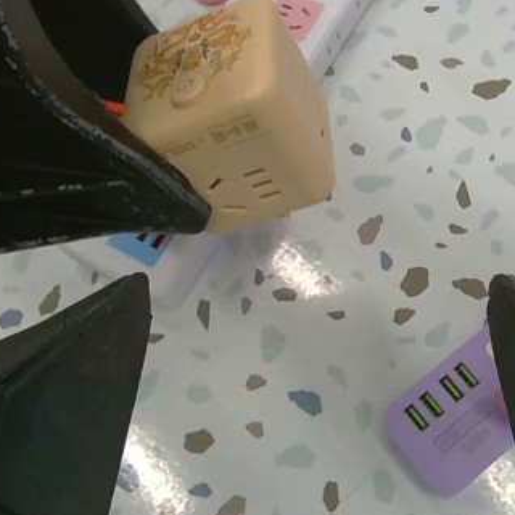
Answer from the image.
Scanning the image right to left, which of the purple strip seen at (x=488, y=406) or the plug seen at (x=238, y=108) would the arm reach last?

the plug

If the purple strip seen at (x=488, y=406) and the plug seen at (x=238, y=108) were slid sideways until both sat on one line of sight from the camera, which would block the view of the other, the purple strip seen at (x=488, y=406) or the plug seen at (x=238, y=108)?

the plug

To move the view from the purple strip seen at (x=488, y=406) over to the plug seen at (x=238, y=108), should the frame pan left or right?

left

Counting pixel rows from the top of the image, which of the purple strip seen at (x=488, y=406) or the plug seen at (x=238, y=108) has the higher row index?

the purple strip

